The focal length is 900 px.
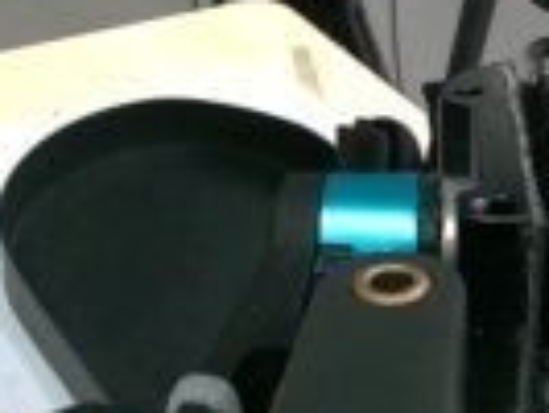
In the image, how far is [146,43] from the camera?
58.9 cm

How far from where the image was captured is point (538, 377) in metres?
0.08

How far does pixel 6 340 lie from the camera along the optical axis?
0.38 metres

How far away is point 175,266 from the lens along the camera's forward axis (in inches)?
16.24

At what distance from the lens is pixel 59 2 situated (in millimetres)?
1860

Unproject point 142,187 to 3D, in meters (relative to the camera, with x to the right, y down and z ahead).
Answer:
(-0.060, -0.010, 0.447)

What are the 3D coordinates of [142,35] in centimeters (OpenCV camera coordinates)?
(-8.3, -11.2, 59.8)

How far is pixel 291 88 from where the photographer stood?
0.56 meters

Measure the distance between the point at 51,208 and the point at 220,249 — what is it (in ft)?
0.26

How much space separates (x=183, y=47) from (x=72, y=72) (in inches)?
2.89

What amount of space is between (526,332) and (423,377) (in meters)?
0.02

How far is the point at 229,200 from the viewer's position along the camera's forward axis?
1.468 ft

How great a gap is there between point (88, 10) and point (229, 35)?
4.288 ft

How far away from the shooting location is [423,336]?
6.4 centimetres

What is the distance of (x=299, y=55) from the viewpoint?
1.957 ft

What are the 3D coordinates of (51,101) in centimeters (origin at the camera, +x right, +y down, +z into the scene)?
(-12.3, -6.1, 53.3)
